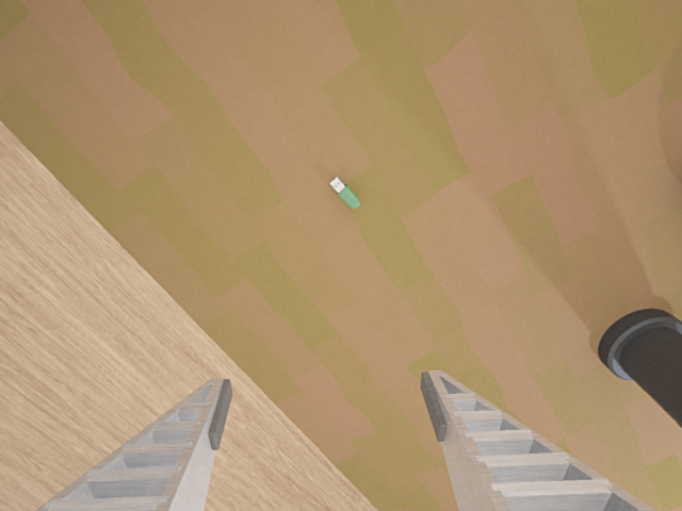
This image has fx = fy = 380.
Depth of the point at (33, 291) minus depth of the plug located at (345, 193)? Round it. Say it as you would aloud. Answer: sixty-nine centimetres
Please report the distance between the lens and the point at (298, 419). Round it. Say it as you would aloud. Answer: forty-eight centimetres
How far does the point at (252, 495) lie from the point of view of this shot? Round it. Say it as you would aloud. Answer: one hundred forty-seven centimetres
